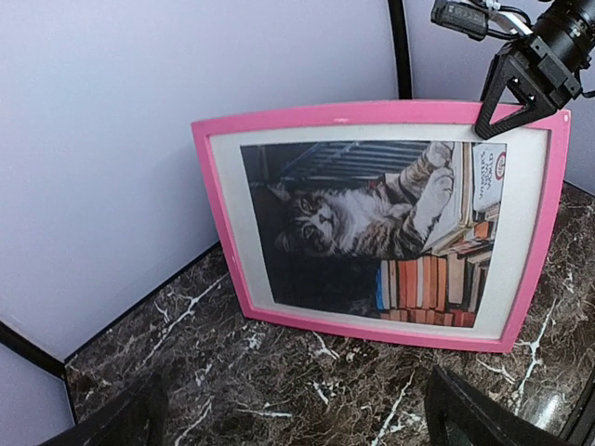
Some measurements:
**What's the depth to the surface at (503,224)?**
Looks like 11.5 in.

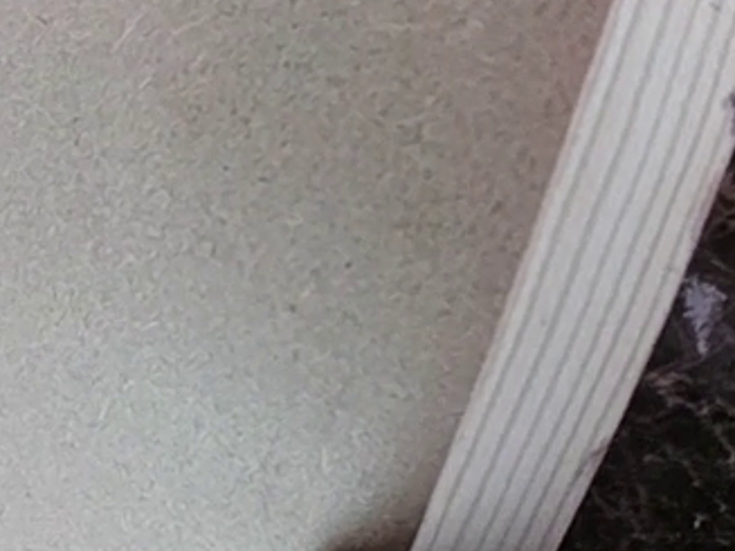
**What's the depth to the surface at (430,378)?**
Looks like 3.6 in.

